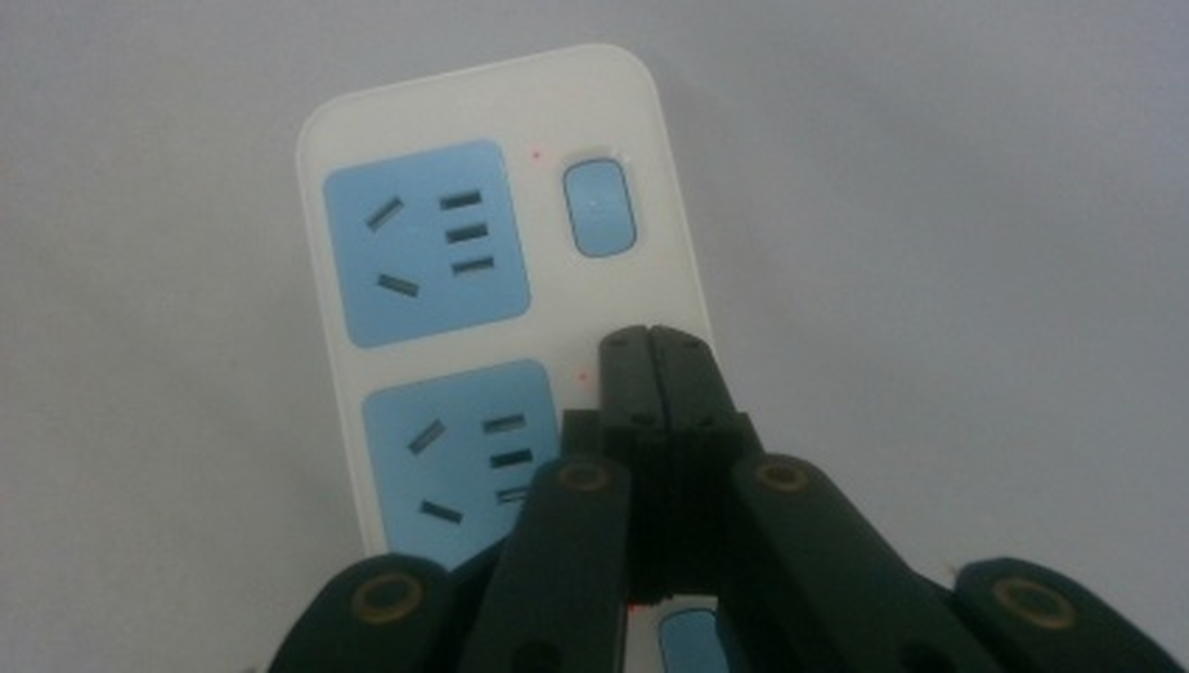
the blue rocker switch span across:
11 mm.
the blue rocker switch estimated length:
18 mm.
